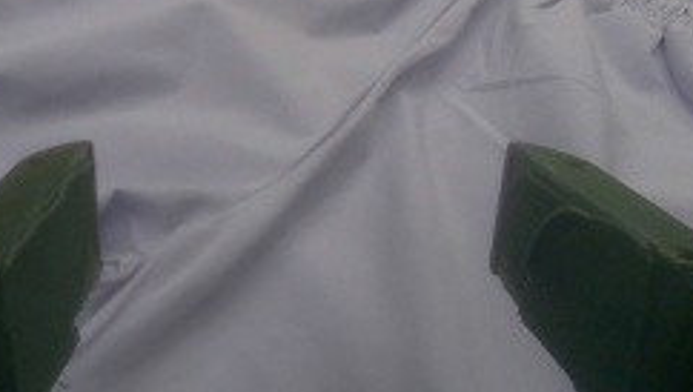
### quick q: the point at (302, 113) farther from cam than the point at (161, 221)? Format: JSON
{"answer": true}

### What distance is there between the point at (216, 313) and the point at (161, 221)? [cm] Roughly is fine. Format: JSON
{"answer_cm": 3}

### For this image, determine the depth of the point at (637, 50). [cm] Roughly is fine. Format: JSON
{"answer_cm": 27}

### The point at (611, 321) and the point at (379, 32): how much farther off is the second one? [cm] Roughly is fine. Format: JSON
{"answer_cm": 19}

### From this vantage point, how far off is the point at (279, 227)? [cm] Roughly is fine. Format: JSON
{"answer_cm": 20}

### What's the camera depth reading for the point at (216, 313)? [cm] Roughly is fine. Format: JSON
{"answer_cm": 18}

